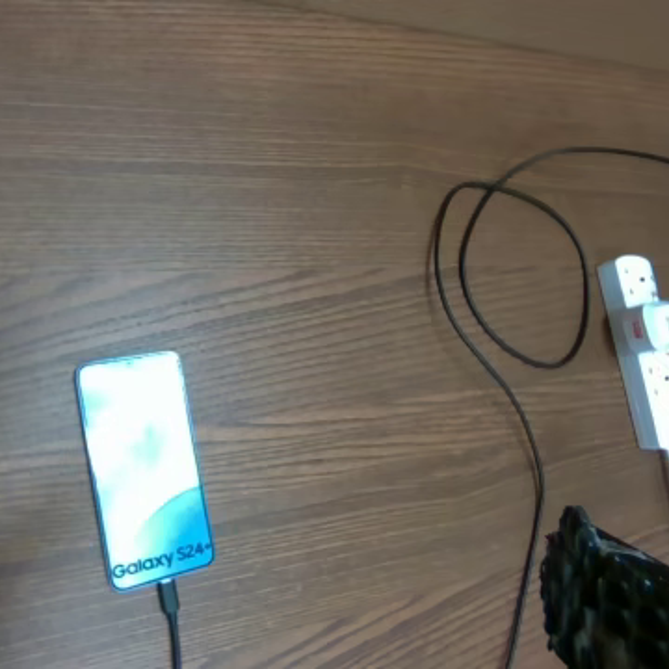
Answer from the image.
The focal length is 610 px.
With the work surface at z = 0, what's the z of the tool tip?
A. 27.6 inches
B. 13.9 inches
B.

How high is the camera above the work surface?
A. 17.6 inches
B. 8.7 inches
A.

